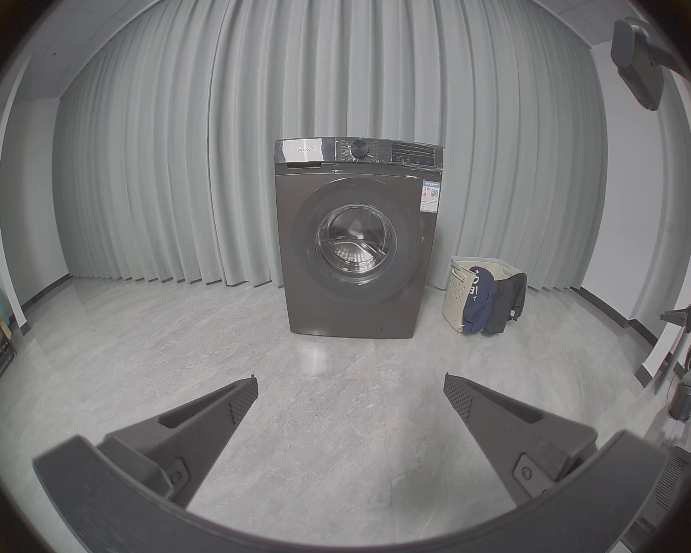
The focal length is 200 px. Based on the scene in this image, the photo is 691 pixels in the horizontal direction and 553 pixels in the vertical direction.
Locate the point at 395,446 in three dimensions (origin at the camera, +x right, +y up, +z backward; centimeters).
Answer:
(15.1, -51.8, -47.6)

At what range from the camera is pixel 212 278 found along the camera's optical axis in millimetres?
1385

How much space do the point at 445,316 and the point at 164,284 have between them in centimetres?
219.9

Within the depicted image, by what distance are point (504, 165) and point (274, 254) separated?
170.2 centimetres

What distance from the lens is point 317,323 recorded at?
0.895m

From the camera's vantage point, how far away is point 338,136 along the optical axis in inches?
39.20

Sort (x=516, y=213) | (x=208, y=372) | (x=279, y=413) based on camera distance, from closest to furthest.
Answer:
(x=279, y=413)
(x=208, y=372)
(x=516, y=213)

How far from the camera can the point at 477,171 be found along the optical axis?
107.1cm

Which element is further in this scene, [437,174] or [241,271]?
[241,271]

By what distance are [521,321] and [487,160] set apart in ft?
3.529

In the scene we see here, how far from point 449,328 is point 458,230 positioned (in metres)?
0.651

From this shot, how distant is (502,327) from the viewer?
826 mm

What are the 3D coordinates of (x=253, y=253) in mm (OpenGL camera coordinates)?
(-629, 162, -1292)

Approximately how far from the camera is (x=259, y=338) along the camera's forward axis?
2.966 ft

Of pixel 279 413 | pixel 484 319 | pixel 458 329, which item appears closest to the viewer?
pixel 279 413

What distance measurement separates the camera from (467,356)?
31.72 inches

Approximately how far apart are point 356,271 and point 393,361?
1.387 ft

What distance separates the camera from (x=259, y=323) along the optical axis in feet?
3.339

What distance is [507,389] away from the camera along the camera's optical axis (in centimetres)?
60.9

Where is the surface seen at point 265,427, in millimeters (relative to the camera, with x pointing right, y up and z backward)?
(-259, -488, -516)

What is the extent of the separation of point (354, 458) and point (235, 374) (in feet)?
1.816

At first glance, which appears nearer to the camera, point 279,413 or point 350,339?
point 279,413

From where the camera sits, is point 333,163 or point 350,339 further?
point 350,339
